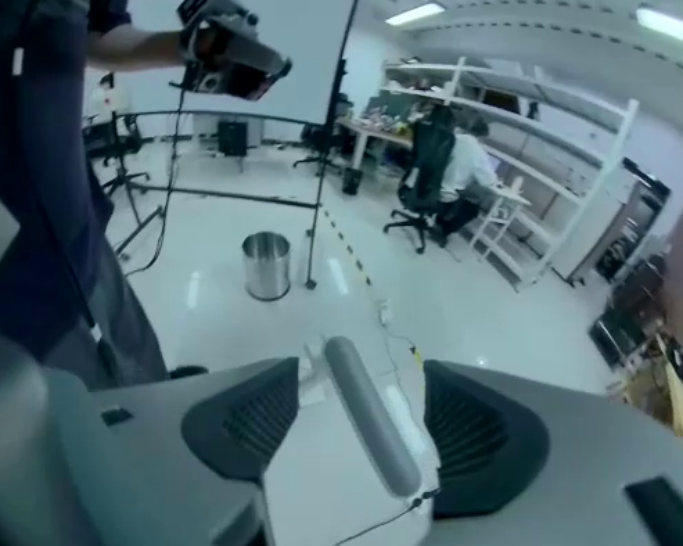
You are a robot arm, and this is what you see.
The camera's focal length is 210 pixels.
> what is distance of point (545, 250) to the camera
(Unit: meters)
2.34m.
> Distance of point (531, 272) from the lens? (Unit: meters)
1.67m.
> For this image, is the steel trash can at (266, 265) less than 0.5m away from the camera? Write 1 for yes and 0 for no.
0
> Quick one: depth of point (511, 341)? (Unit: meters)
1.20m.
